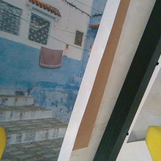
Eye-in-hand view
Does the ray from the fingers go within 0.03 meters of the brown backing board seen at column 105, row 87? Answer: no
So how far away from us is the brown backing board seen at column 105, row 87 in this picture? Reply in plain English. Answer: Approximately 0.19 meters.
